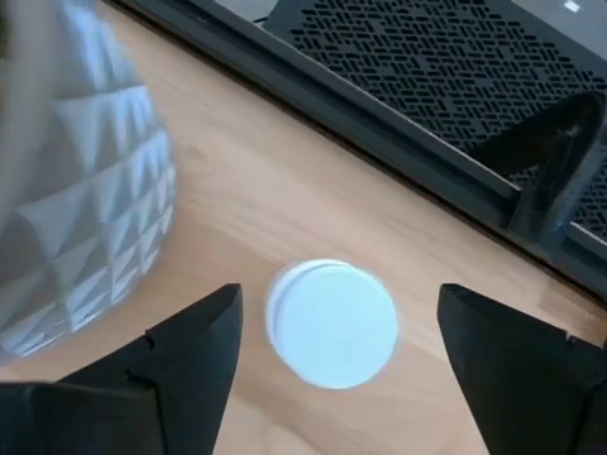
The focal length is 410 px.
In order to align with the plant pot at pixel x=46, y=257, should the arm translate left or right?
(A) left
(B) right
(A)

